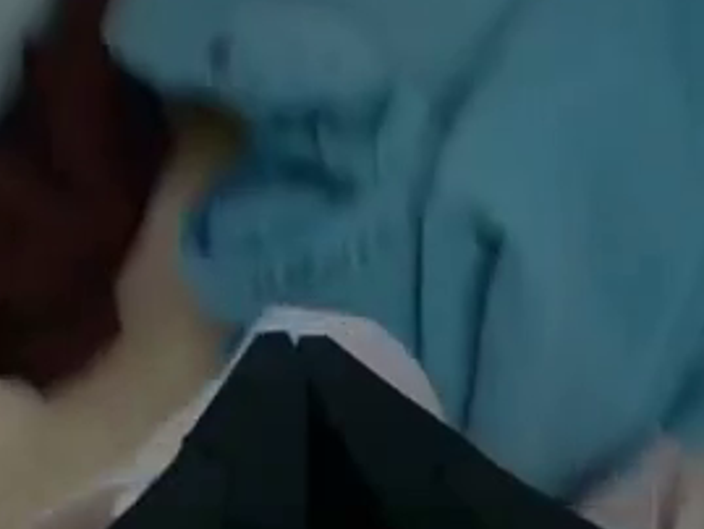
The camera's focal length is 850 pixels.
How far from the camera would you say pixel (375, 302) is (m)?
0.267 meters.
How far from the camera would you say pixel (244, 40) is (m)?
0.275 meters.
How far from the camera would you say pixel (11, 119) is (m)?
0.313 meters.
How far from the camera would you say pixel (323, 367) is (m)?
0.095 meters.
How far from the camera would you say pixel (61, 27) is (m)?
0.313 meters.
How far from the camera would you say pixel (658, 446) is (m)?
0.303 meters.
